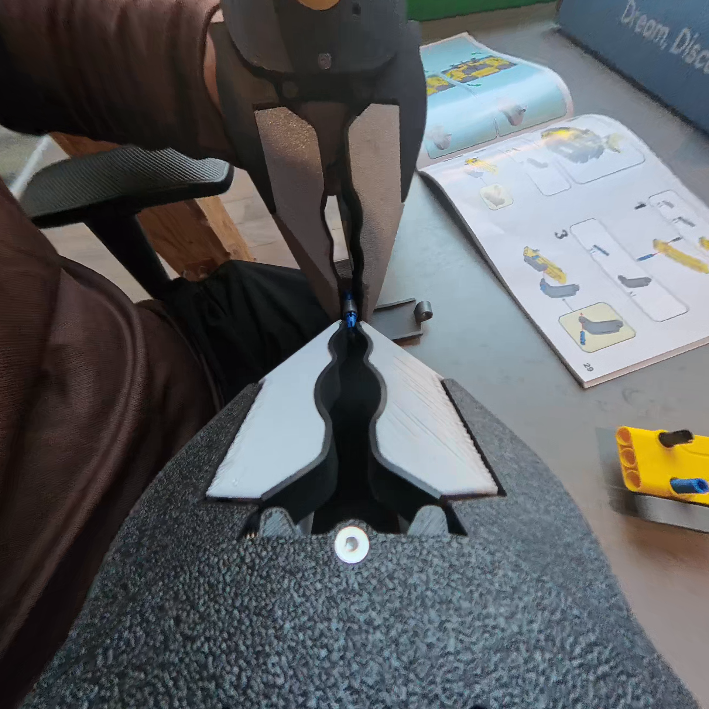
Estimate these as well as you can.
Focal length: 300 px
### Checking: how far is pixel (698,560) from my camera right now? Answer in inches. Answer in JSON.
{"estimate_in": 4.2}

### Where along the depth axis is the blue box located at (652,57), counting from the camera? Answer in inches. Answer in JSON.
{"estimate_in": 8.6}

### Say which is more distant from the camera: the grey beam located at (403,318) or the chair armrest located at (127,180). Answer in JSON.
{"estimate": "chair armrest"}

### How much distance separates the camera from pixel (442,142)? Answer in inches. Answer in JSON.
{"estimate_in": 8.8}

